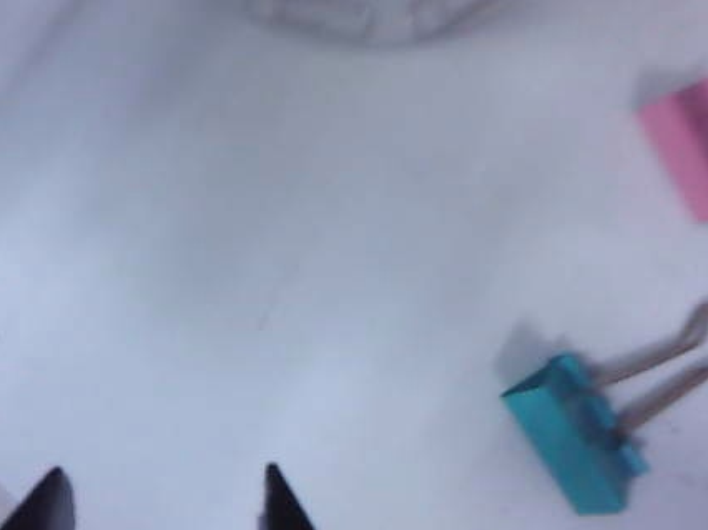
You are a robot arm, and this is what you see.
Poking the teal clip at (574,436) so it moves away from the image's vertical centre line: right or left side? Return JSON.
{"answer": "left"}

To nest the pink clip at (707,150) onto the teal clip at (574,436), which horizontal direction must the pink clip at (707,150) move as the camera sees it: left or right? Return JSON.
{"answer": "left"}

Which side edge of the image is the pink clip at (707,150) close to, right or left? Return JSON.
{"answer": "right"}

